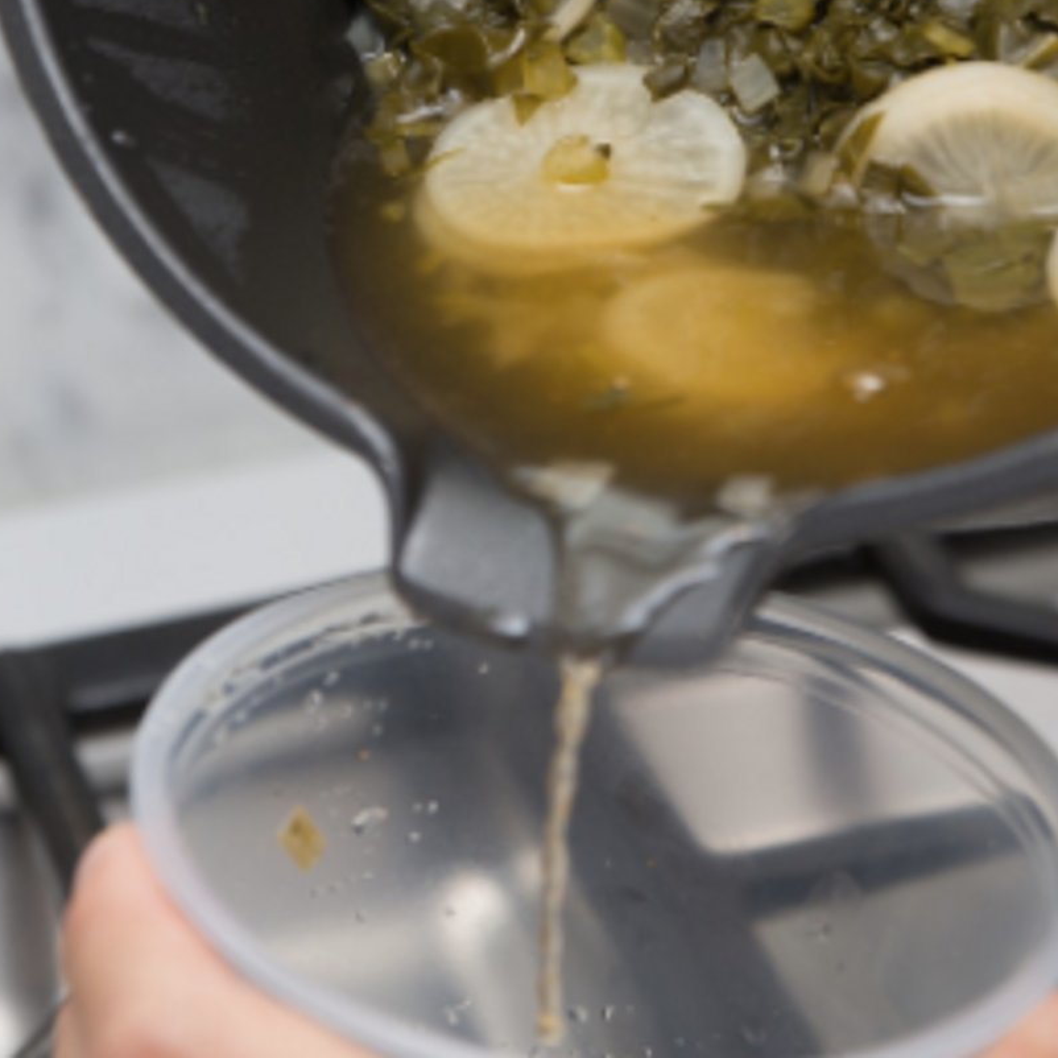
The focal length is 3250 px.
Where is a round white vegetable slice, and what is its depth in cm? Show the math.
Location: (578, 172)
Opposite edges: (417, 209), (740, 143)
Apparent size = sqrt((740 - 417)^2 + (209 - 143)^2) = 330 px
Real size: about 4.2 cm
Depth = focal length * real size / apparent size = 3250 * 4.2 / 330 = 41.4 cm
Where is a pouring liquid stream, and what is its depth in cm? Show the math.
Location: (556, 831)
Opposite edges: (544, 1044), (578, 657)
Apparent size = sqrt((578 - 544)^2 + (1044 - 657)^2) = 388 px
Real size: about 4.6 cm
Depth = focal length * real size / apparent size = 3250 * 4.6 / 388 = 38.5 cm
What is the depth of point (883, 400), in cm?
38.1
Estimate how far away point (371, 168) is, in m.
0.416
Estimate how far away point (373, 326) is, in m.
0.394
